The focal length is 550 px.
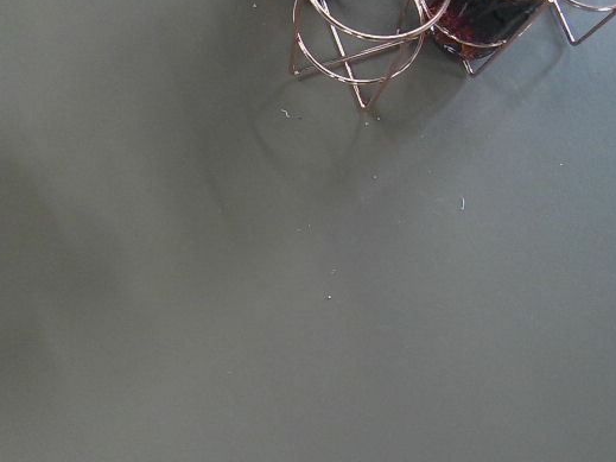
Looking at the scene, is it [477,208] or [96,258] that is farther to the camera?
[477,208]

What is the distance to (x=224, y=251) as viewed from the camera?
1.277 ft

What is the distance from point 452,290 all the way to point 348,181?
0.360 ft

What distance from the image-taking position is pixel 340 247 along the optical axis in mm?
397

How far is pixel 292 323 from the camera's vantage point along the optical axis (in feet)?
1.268

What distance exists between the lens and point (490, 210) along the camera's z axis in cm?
41.2

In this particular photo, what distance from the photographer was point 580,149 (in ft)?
1.396

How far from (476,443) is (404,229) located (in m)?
0.159

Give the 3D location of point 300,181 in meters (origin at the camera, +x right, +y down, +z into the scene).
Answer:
(-0.005, -0.036, 0.402)

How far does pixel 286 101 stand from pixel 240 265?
12.6 cm

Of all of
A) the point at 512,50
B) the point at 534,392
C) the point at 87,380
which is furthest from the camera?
the point at 512,50

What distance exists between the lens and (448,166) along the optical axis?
16.28 inches

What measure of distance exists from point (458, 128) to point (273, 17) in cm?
16.3

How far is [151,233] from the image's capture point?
1.267 feet

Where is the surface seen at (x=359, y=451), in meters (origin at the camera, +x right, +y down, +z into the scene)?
(0.035, 0.152, 0.379)

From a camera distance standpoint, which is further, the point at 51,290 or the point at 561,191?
the point at 561,191

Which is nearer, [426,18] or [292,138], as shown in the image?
[426,18]

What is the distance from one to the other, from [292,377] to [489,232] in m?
0.178

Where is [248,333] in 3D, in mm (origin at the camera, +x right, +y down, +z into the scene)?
(-41, 71, 383)

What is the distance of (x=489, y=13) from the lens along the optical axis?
347 millimetres

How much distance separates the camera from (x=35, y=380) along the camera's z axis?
0.366 metres

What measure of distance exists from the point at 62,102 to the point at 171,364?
20.0 cm

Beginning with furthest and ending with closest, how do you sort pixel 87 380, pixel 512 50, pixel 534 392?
pixel 512 50 > pixel 534 392 > pixel 87 380
